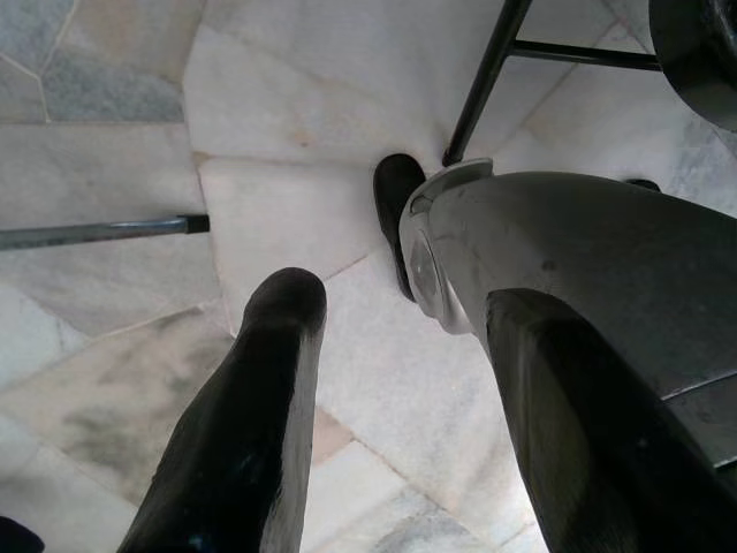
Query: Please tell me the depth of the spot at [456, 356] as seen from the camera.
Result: around 25.2 in
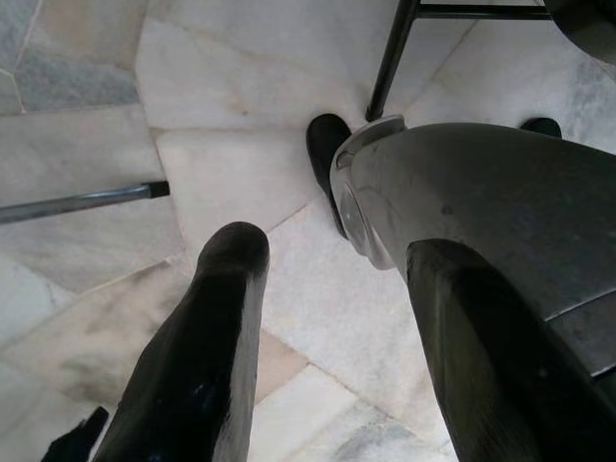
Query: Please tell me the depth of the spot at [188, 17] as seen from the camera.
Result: around 21.6 in
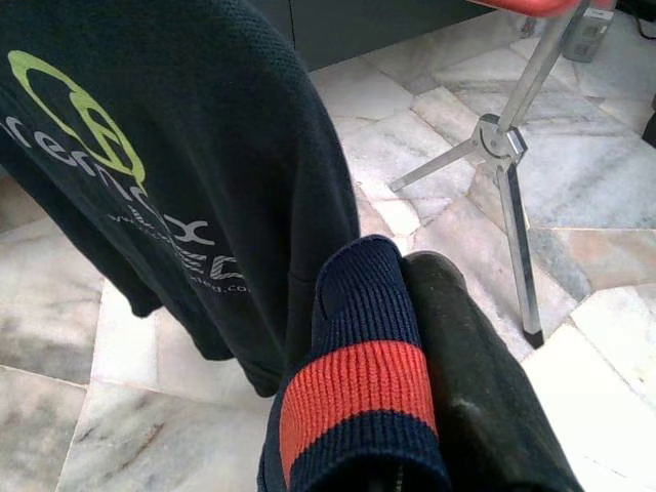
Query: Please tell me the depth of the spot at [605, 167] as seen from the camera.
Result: around 38.5 in
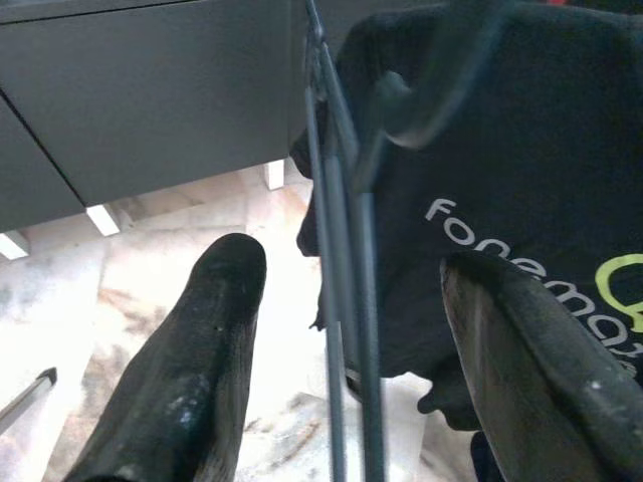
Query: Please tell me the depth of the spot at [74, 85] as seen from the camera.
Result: around 20.9 in
